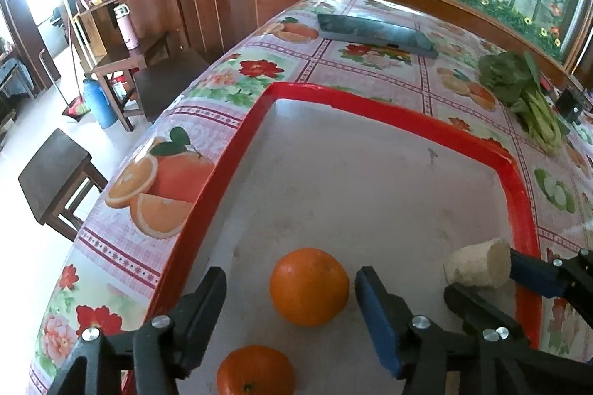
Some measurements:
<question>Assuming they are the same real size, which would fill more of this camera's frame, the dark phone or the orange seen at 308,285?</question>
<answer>the orange</answer>
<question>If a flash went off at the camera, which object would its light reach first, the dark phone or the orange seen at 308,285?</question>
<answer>the orange</answer>
